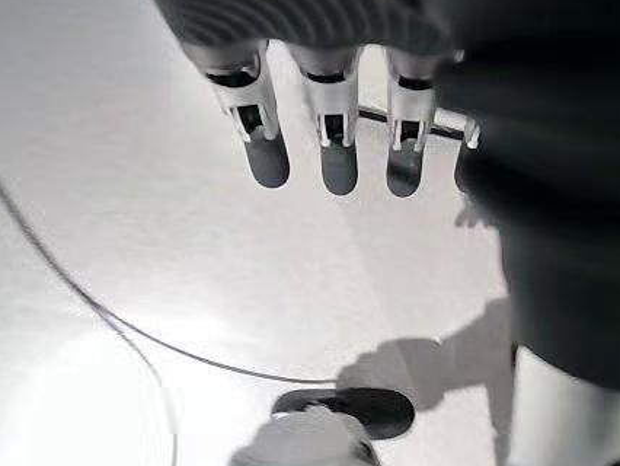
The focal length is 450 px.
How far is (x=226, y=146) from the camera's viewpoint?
703 mm

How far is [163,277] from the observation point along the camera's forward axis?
25.75 inches

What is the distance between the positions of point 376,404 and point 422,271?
0.677 feet

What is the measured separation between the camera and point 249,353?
0.620 meters

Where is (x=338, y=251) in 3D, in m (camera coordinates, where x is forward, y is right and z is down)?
(0.656, 0.041, 0.027)

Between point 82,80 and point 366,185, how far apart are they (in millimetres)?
431

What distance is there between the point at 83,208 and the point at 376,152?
1.390ft

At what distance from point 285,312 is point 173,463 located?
0.252 meters

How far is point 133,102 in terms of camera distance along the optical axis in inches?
28.55

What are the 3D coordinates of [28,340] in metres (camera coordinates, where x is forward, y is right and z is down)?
(0.646, -0.379, 0.150)

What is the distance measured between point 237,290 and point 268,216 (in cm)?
11.7

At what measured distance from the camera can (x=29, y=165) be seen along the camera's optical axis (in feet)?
2.314

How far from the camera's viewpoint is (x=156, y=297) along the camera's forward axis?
0.648 meters

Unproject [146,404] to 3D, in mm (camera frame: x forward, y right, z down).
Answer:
(611, -222, 234)

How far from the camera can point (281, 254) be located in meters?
0.656

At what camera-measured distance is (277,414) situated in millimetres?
592

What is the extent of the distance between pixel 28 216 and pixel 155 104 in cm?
23.5

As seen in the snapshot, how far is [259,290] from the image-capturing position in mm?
643
